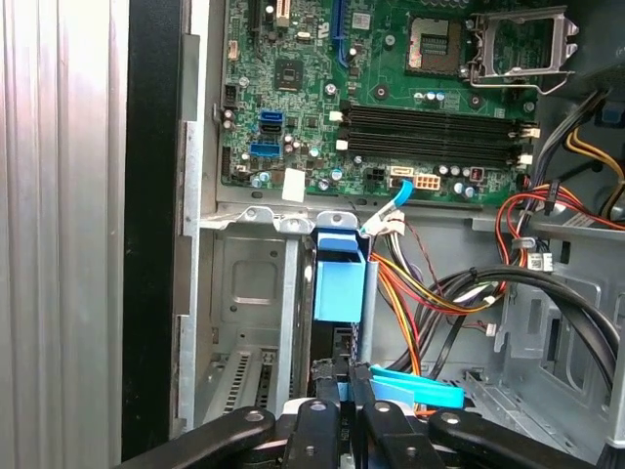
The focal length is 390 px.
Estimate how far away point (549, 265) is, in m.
0.28
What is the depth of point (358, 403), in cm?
11.9
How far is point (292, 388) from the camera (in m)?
0.18
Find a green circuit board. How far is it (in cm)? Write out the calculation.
Position in the image: (280, 65)
Edge pixels: (223, 98), (536, 98)
Size in the image = 536 - 223 = 313 px
Real size ≈ 24.9 cm
Distance from the camera = focal length × real size / size in the image = 390 × 24.9 / 313 = 31.0 cm
